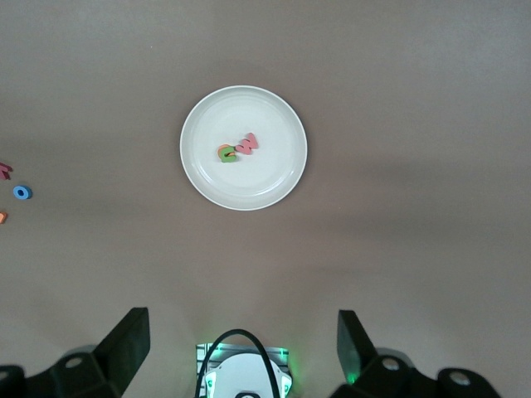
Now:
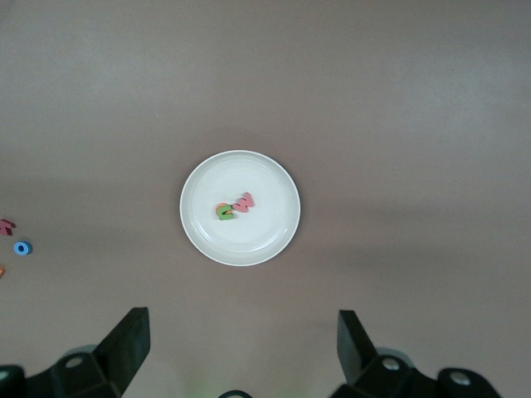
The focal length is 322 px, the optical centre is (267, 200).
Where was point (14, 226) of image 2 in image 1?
[11, 170]
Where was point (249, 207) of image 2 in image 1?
[253, 149]
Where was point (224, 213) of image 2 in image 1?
[227, 155]
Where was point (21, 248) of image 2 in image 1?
[20, 192]
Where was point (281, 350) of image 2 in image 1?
[286, 294]
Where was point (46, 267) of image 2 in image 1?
[48, 212]
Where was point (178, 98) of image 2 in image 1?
[174, 26]
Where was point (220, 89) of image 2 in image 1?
[219, 16]
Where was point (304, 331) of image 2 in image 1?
[309, 276]
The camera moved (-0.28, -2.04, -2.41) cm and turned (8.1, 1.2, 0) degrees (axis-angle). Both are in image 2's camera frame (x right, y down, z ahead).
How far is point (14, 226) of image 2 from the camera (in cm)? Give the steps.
Match in image 1: (11, 170)
Lens distortion: small
With the camera's turn undone = (11, 170) rotated by (-8.1, -1.2, 0) degrees = (1, 215)
Disparity in x = 1 − 14 = -13 px
Pixels from centre = 1 − 267 = -266 px
Depth = (focal length × move right − pixels from centre × move ahead) / disparity = (322 × (-0.28) − (-266) × (-2.41)) / (-13) = (-90.16 − 641.06) / (-13) = -731.22 / (-13) = 56.2 cm
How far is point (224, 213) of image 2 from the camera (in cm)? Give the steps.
Match in image 1: (227, 155)
Lens distortion: small
With the camera's turn undone = (227, 155) rotated by (-8.1, -1.2, 0) degrees = (221, 201)
Disparity in y = 201 − 213 = -12 px
Pixels from centre = 201 − 200 = 1 px
Depth = (focal length × move down − pixels from centre × move ahead) / disparity = (322 × (-2.04) − 1 × (-2.41)) / (-12) = (-656.88 − (-2.41)) / (-12) = -654.47 / (-12) = 54.5 cm
